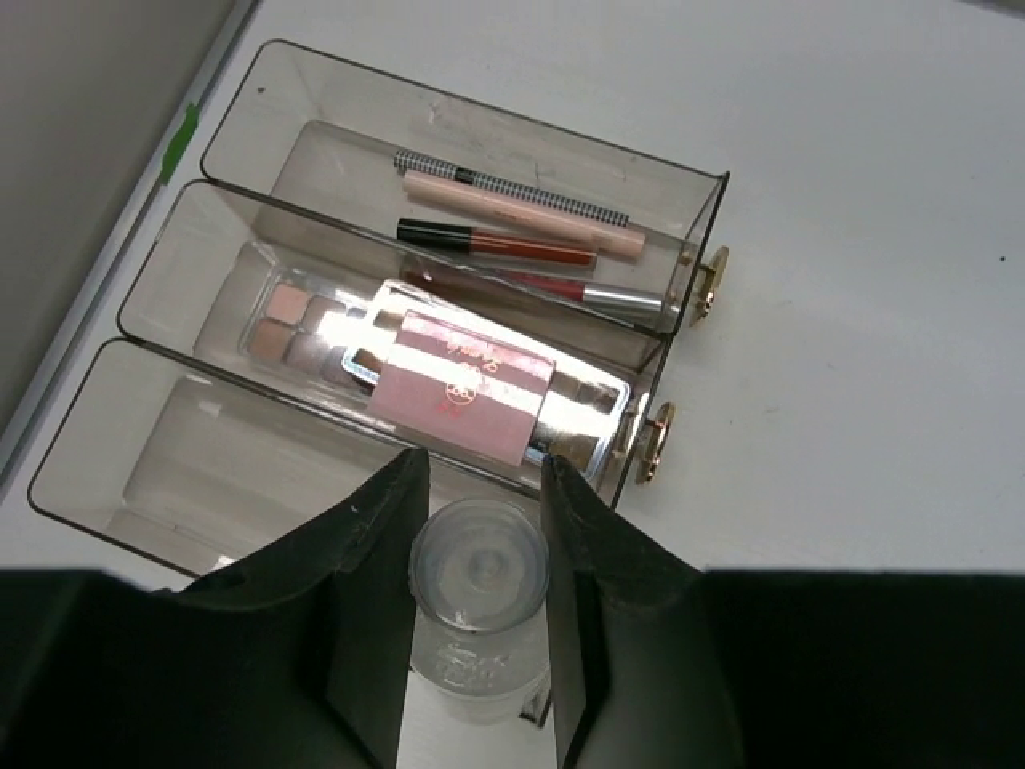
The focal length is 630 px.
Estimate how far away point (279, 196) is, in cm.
33.7
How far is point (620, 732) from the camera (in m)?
0.06
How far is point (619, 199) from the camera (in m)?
0.31
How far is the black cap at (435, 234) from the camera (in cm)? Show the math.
Physical span: about 3.7 cm
Edge pixels: (398, 229), (470, 240)
Span in the image = sqrt((470 - 398)^2 + (240 - 229)^2) = 73 px
Depth = focal length * physical span / span in the image = 630 * 3.7 / 73 = 31.9 cm
